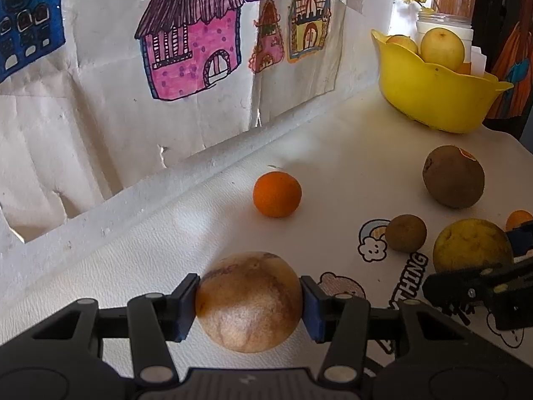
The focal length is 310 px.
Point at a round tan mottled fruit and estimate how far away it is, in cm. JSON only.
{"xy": [249, 301], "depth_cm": 12.1}
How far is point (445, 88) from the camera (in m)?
0.300
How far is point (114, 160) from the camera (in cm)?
15.4
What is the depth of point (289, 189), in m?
0.211
